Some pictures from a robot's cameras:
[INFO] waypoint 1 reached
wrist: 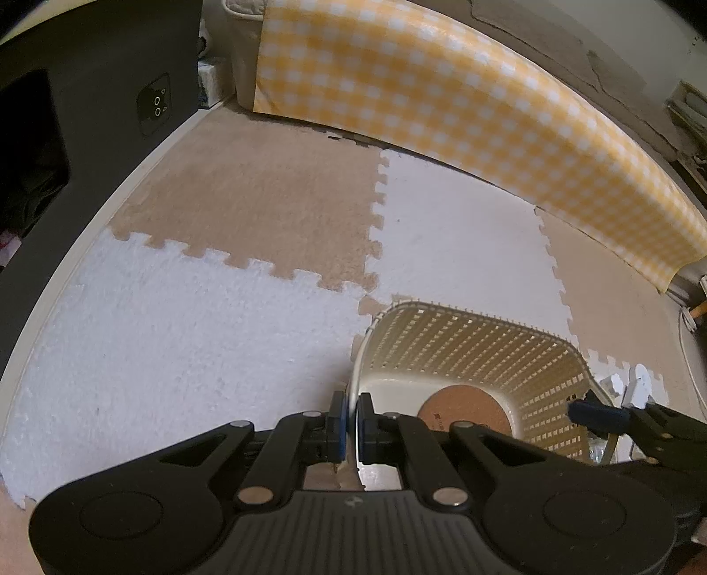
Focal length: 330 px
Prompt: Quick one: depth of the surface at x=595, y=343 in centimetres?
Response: 37.3 centimeters

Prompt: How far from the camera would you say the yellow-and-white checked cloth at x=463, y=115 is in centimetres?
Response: 38.6 centimeters

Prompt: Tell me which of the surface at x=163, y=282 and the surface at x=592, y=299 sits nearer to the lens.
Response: the surface at x=163, y=282

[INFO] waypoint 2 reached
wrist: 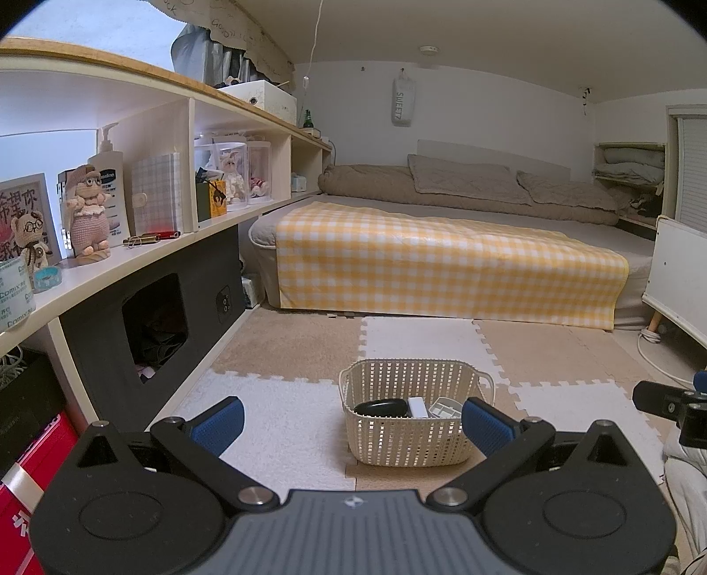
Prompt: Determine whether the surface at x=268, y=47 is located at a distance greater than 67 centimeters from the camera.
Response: yes

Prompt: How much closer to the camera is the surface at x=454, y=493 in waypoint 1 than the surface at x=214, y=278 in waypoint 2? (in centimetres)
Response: 61.5 centimeters

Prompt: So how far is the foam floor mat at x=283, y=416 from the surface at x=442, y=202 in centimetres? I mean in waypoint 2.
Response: 157.0 centimeters

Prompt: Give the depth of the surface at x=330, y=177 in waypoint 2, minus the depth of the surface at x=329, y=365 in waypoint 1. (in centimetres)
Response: 147.2 centimeters

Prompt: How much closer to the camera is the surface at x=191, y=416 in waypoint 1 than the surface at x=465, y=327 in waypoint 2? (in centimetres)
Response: 57.2 centimeters

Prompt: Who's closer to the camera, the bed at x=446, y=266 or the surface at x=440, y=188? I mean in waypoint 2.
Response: the bed at x=446, y=266

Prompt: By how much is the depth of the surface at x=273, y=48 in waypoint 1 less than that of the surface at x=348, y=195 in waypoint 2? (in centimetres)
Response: 141.9 centimeters

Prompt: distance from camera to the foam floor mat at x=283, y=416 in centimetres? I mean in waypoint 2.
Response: 49.8 centimeters

